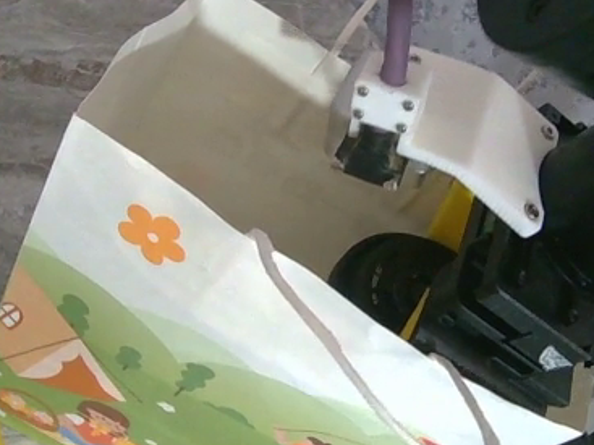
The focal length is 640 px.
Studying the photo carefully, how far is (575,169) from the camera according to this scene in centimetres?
19.9

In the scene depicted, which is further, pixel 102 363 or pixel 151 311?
pixel 102 363

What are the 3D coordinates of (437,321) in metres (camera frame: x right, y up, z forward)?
(0.047, -0.033, 0.210)

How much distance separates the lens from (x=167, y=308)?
245 mm

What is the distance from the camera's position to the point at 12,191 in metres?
0.46

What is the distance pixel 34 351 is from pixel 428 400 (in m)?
0.19

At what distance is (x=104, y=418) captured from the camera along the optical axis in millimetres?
335

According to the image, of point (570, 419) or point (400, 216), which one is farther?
point (400, 216)

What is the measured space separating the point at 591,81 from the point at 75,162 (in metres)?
0.16

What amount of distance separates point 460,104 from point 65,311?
0.18 metres

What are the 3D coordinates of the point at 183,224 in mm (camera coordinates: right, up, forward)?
(-37, 0, 210)

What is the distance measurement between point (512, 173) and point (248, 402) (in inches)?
5.74

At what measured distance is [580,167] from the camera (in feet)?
0.65

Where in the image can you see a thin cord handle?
(386, 419)

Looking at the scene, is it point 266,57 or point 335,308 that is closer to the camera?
point 335,308

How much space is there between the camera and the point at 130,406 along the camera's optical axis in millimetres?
315

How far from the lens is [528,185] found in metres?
0.21

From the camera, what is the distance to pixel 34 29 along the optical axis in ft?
1.80
